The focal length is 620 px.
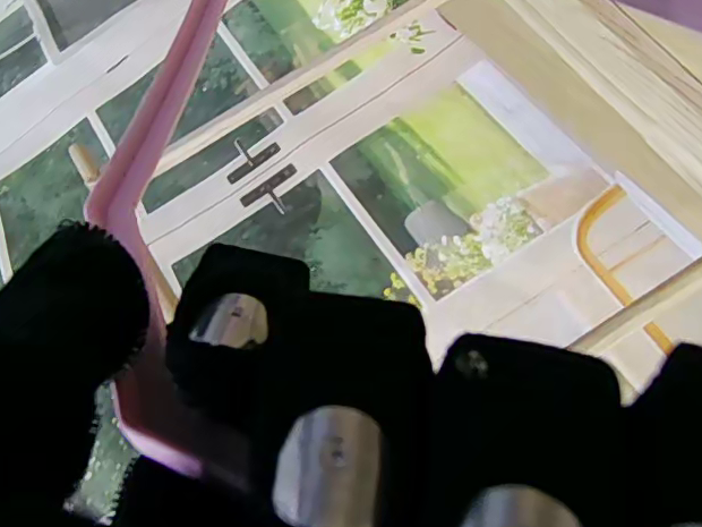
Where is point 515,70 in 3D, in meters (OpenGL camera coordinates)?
(0.156, 0.186, -0.613)

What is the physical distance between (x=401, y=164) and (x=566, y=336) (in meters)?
0.251

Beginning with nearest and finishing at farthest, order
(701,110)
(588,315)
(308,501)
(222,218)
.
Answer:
(308,501)
(701,110)
(588,315)
(222,218)

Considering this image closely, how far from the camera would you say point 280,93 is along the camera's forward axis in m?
0.478

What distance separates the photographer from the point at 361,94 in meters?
0.764

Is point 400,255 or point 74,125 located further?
point 74,125

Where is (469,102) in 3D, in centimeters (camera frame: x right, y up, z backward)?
(13.3, 18.4, -72.4)

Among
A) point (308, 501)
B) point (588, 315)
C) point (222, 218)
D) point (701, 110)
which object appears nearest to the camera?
point (308, 501)

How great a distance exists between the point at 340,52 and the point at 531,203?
27.3 cm

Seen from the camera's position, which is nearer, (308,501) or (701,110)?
(308,501)

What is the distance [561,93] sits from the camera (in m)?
0.560

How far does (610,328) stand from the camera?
1.329 ft

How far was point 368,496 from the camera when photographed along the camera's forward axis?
0.071m

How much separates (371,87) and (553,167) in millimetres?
237

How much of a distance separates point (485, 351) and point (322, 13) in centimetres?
82.7

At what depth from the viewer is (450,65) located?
755 millimetres

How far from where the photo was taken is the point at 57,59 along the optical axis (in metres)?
0.881

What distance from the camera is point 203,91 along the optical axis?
32.39 inches

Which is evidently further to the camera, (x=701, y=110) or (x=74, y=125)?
(x=74, y=125)

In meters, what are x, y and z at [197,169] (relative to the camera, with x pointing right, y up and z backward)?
(-0.196, 0.120, -0.770)

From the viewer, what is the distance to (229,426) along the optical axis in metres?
0.088

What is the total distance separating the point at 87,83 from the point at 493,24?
57.2 cm

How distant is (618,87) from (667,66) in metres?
0.051
